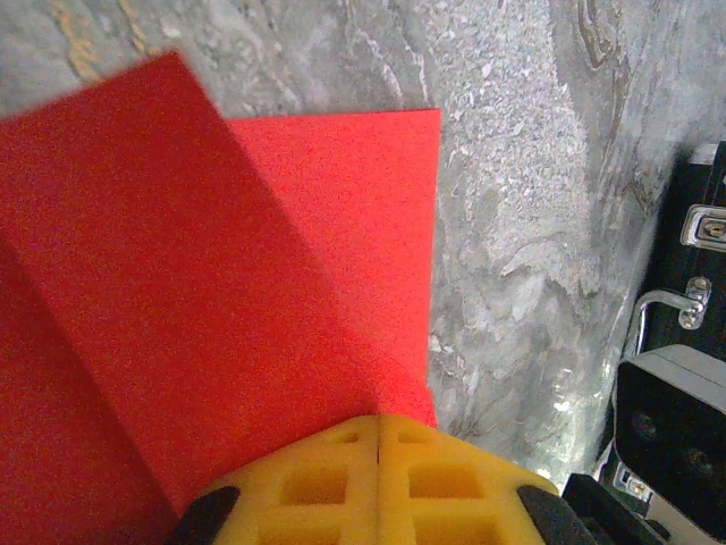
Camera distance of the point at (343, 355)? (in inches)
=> Approx. 3.0 inches.
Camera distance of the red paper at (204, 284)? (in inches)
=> Approx. 2.1 inches.
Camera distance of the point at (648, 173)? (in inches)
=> Approx. 9.5 inches.
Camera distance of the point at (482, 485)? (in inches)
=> Approx. 2.5 inches.
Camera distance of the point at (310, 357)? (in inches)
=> Approx. 2.8 inches.
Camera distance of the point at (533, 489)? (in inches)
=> Approx. 2.4 inches.
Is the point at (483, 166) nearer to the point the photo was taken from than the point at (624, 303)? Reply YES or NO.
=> YES.
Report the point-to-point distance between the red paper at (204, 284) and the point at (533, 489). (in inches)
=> Approx. 2.1 inches.
